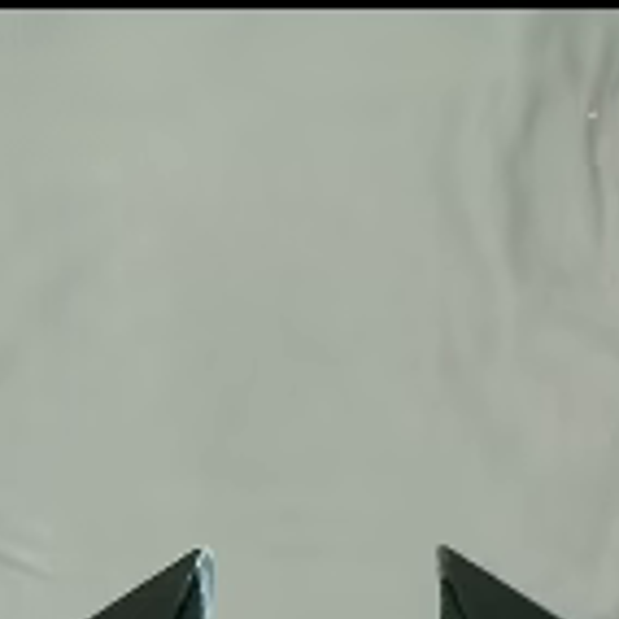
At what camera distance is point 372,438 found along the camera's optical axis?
1.206ft

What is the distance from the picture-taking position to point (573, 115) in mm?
343

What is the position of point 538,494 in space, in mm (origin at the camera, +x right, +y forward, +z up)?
(81, 353, -66)

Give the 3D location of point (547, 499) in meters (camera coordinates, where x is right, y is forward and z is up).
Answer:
(0.084, 0.352, -0.067)

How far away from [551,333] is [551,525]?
6.8cm

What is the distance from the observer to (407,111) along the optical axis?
14.21 inches

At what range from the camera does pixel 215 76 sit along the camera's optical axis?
0.383m

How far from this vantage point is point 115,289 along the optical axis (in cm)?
39.9

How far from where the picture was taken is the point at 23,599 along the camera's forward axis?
1.382 ft

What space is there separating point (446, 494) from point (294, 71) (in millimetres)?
162

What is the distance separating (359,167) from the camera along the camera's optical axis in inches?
14.42

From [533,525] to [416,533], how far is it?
0.043m

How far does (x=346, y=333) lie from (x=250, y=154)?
75 millimetres

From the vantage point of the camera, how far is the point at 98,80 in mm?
399

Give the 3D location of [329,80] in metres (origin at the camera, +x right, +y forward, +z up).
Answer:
(0.007, 0.369, 0.081)

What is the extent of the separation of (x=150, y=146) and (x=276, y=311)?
0.082 metres

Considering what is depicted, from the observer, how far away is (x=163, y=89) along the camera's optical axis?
390mm

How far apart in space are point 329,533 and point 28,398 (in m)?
0.141
